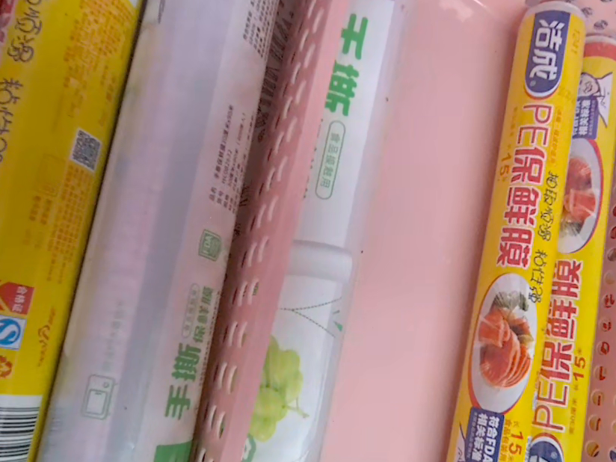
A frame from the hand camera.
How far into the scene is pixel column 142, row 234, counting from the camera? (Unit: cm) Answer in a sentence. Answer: Pixel column 142, row 234 has a depth from the camera of 17.8 cm.
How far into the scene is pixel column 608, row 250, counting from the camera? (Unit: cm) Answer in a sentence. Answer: Pixel column 608, row 250 has a depth from the camera of 31.1 cm.
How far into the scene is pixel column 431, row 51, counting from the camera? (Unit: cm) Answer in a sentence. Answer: Pixel column 431, row 51 has a depth from the camera of 28.6 cm.
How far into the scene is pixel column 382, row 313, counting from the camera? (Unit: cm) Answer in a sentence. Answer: Pixel column 382, row 313 has a depth from the camera of 25.4 cm.
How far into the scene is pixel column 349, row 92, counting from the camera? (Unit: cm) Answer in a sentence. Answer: Pixel column 349, row 92 has a depth from the camera of 20.9 cm.
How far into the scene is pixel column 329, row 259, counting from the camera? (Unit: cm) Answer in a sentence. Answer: Pixel column 329, row 259 has a depth from the camera of 19.4 cm.
